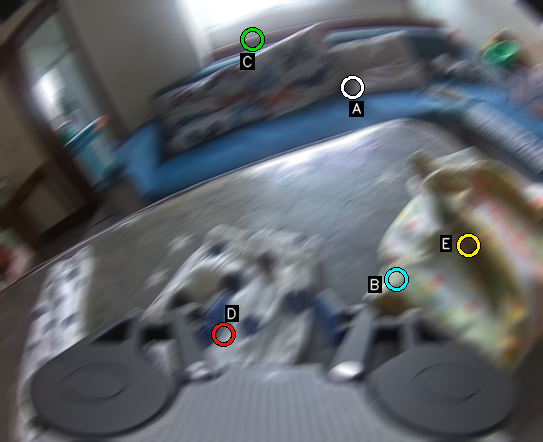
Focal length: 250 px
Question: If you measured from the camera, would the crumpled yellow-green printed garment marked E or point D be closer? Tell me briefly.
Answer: That would be the crumpled yellow-green printed garment marked E.

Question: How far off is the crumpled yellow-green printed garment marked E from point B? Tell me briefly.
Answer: Estimated: 5.9 cm.

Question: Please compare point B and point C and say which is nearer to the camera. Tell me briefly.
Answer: point B

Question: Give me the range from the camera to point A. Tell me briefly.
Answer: Estimated at 119.0 cm.

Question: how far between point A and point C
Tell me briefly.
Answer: Estimated: 83.0 cm.

